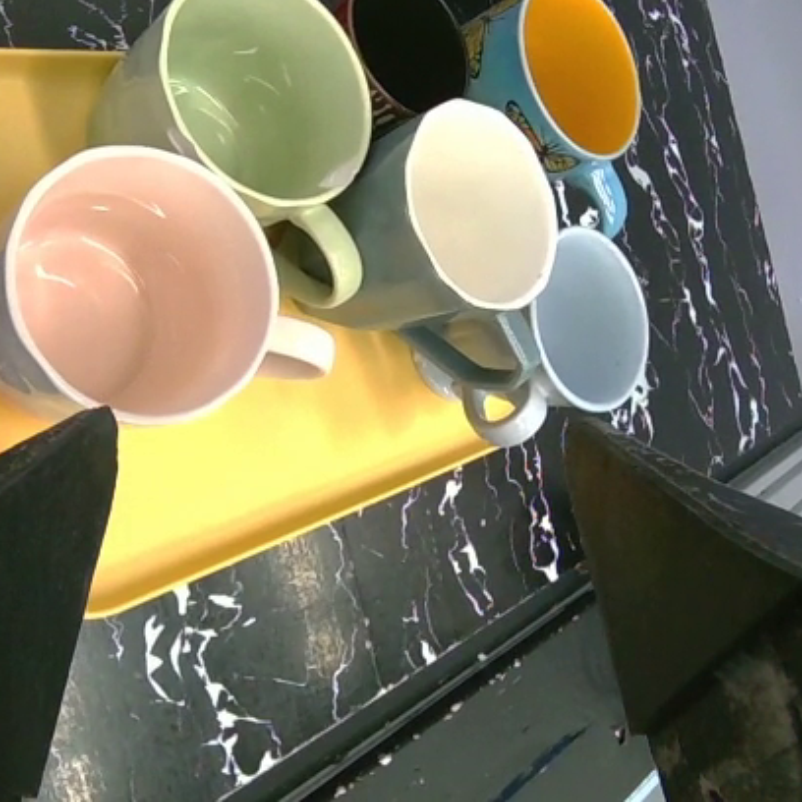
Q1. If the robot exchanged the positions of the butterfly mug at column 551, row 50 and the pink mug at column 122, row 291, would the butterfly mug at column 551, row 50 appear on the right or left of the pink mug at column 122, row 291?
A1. Left

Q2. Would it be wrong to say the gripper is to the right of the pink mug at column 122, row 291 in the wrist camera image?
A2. No

